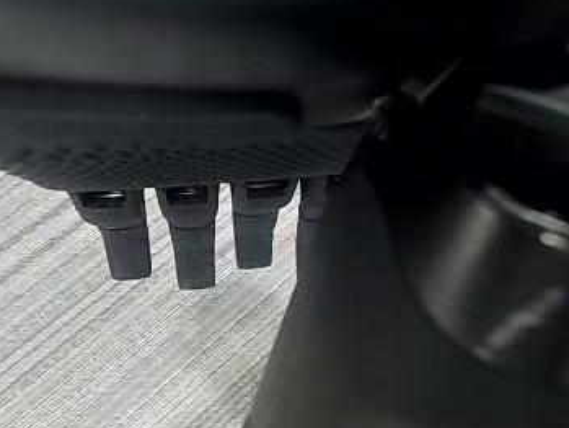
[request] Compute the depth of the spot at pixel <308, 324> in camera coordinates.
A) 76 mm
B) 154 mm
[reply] A
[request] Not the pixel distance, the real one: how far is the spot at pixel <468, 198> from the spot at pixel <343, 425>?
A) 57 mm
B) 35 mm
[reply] B
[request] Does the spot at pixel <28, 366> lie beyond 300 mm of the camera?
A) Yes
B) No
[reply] A
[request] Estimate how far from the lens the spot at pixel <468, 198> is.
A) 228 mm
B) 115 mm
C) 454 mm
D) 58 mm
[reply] D
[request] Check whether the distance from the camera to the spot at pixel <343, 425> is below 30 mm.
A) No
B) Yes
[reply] A
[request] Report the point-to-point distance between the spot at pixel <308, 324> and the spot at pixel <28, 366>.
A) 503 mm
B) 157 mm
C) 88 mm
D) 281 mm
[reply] A
